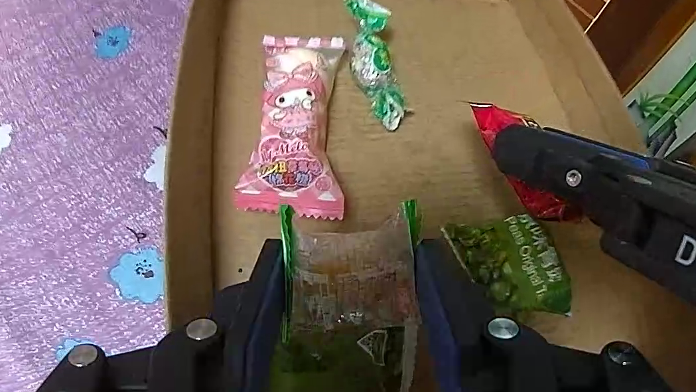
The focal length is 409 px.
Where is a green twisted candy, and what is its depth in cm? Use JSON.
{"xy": [375, 69], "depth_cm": 18.6}
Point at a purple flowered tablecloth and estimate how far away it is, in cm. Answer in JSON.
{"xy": [24, 96], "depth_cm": 16.0}
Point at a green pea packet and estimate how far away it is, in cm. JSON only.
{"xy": [515, 268], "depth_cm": 13.3}
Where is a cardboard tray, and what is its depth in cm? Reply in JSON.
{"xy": [488, 56], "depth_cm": 23.2}
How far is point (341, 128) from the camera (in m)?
0.183
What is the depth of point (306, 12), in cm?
22.1
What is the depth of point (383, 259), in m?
0.123
